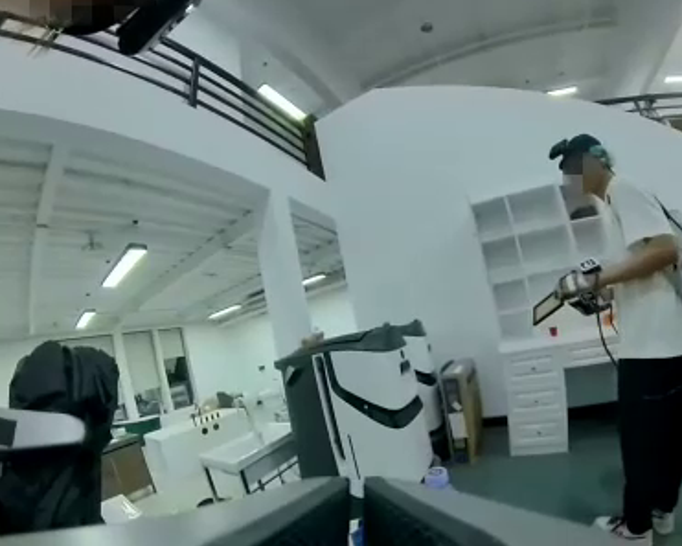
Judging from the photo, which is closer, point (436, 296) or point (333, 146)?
point (436, 296)

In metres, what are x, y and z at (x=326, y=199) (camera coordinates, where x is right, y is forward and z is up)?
(-0.163, 3.129, 0.816)

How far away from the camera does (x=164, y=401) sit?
4.985 meters

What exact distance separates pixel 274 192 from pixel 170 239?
168.6cm

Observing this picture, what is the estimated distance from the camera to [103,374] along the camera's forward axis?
0.210 meters

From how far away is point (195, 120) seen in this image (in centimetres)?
189.8

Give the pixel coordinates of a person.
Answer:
(640, 350)

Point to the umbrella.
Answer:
(63,399)

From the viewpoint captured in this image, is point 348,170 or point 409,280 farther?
point 348,170

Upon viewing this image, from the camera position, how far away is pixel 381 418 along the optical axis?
115.5 cm

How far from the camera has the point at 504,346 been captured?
1.736 meters

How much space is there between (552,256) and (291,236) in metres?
2.087

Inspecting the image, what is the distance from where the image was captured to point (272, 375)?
5760 millimetres

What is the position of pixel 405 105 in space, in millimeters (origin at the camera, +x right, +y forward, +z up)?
(653, 2837, 1804)

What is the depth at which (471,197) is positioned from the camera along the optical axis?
7.126ft

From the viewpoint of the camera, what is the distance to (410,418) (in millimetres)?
1249

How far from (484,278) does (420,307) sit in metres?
0.633

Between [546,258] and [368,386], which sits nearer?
[368,386]

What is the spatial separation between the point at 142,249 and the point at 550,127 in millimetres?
3840
